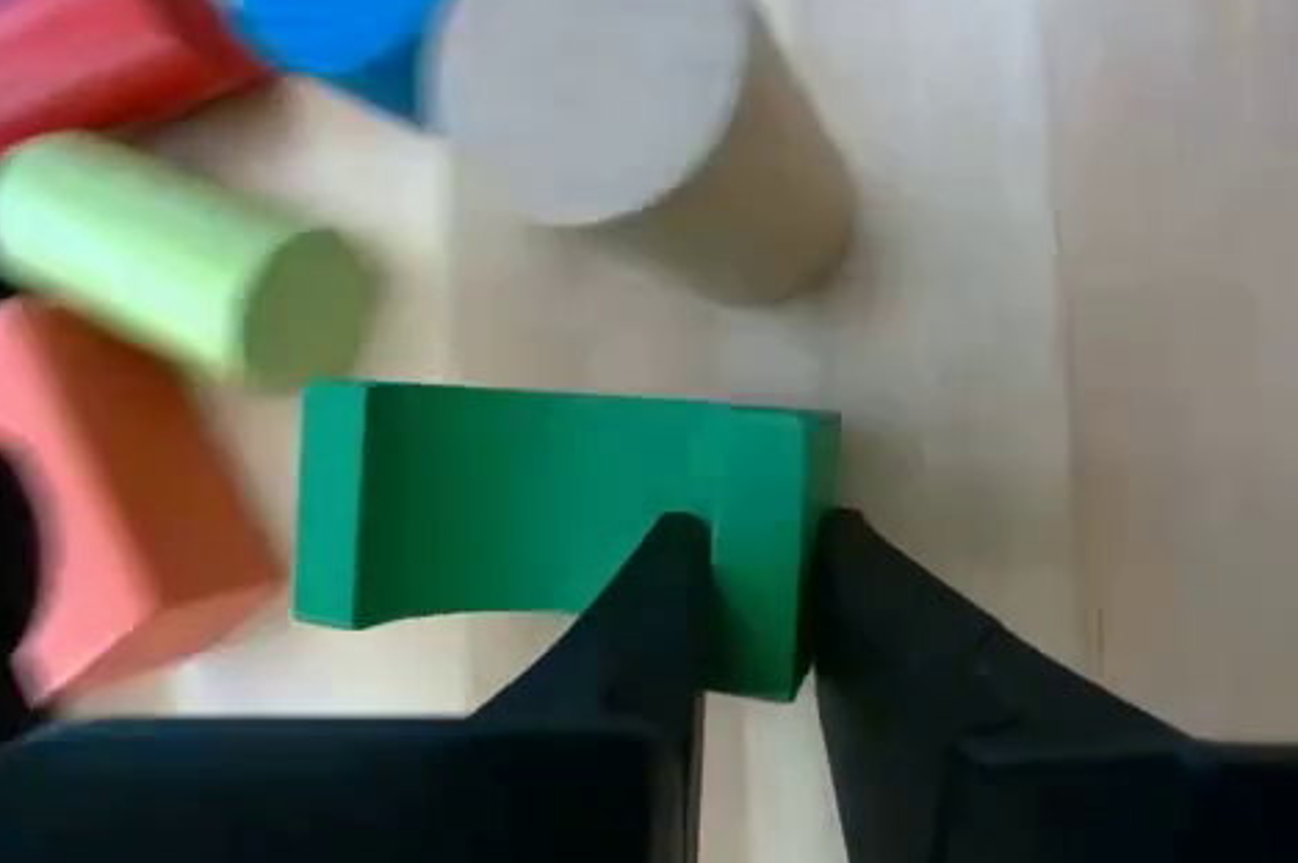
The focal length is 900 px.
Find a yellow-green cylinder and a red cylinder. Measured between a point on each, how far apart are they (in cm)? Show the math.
Yellow-green cylinder: at (203, 272), depth ≈ 13.3 cm
Red cylinder: at (84, 42), depth ≈ 14.6 cm
Gap in the image plane ≈ 4.8 cm
Depth gap = 14.6 − 13.3 = 1.3 cm
Distance = √(gap in the image plane² + depth gap²) = √(4.8² + 1.3²) = 5.0 cm
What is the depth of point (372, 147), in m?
0.156
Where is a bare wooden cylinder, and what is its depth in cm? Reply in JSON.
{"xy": [621, 103], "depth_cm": 7.5}
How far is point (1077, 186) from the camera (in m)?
0.117
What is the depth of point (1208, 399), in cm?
11.2
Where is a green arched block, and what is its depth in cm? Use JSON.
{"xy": [485, 493], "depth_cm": 11.1}
